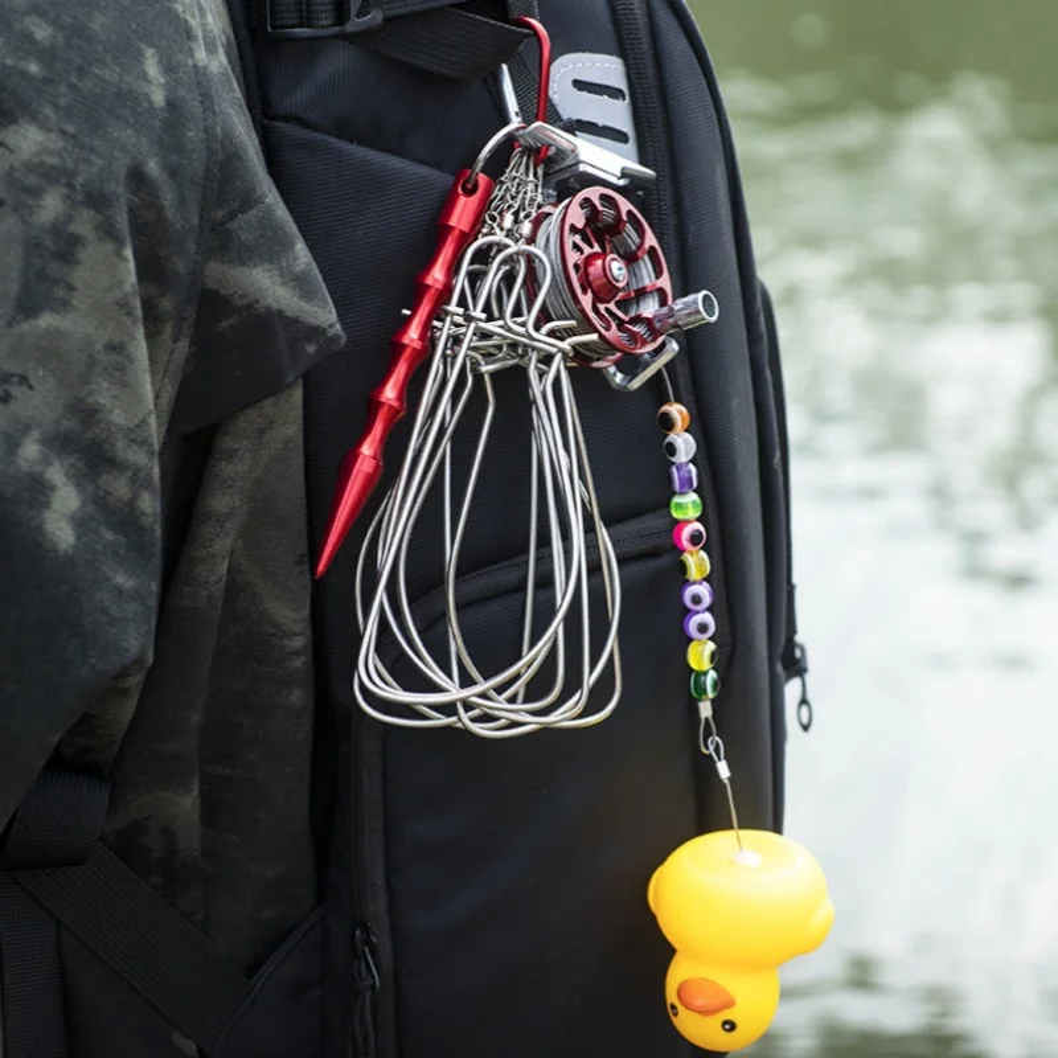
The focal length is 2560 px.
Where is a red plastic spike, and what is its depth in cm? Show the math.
Pixel: (404, 361)
Edge pixels: (316, 575), (479, 175)
Size in the image = √((479 − 316)² + (575 − 175)²) = 432 px
Real size ≈ 13.9 cm
Depth = focal length × real size ÷ size in the image = 2560 × 13.9 ÷ 432 = 82.4 cm
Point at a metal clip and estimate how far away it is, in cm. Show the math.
Pixel: (582, 162)
Edge pixels: (519, 139), (650, 185)
Size in the image = √((650 − 519)² + (185 − 139)²) = 139 px
Real size ≈ 4.6 cm
Depth = focal length × real size ÷ size in the image = 2560 × 4.6 ÷ 139 = 84.7 cm
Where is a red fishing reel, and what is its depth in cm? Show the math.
Pixel: (605, 274)
Edge pixels: (579, 192), (628, 355)
Size in the image = √((628 − 579)² + (355 − 192)²) = 170 px
Real size ≈ 5.6 cm
Depth = focal length × real size ÷ size in the image = 2560 × 5.6 ÷ 170 = 84.3 cm
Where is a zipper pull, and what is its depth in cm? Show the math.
Pixel: (800, 675)
Edge pixels: (795, 639), (807, 730)
Size in the image = √((807 − 795)² + (730 − 639)²) = 92 px
Real size ≈ 3.8 cm
Depth = focal length × real size ÷ size in the image = 2560 × 3.8 ÷ 92 = 105.7 cm
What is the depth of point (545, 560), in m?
0.88
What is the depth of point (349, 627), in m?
0.86
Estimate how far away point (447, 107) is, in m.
0.85
